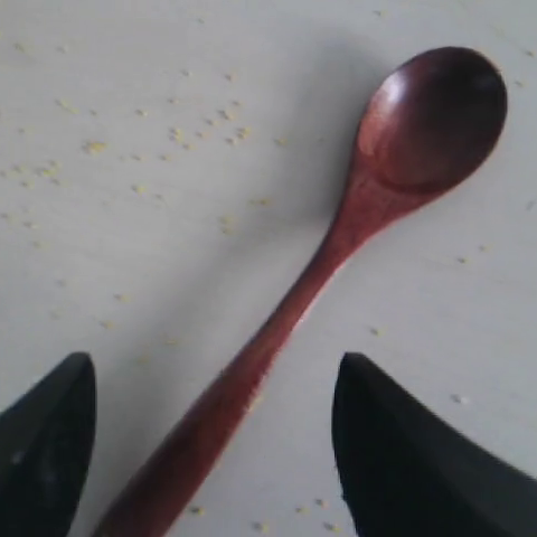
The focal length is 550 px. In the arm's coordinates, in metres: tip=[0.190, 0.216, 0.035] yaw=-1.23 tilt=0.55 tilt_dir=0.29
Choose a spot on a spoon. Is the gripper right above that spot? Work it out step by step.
Spoon: pixel (432, 120)
Where the gripper would land: (211, 382)
Gap right in the image ~ 0.068 m
Gap up in the image ~ 0.081 m
Image right, in the arm's axes = (cos(yaw), sin(yaw)) = (cos(-1.23), sin(-1.23)) = (0.334, -0.942)
Image up, in the arm's axes = (-sin(yaw), cos(yaw)) = (0.942, 0.334)
Move = gap right * image right + gap up * image up = 0.068 * (0.334, -0.942) + 0.081 * (0.942, 0.334) = (0.099, -0.037) m
Goal = tip + move = (0.190, 0.216) + (0.099, -0.037) = (0.289, 0.179) m
Distance to move = sqrt(0.099**2 + (-0.037)**2) = 0.106 m
Lined up (within 0.02 m)? 0.106 >= 0.02, so no
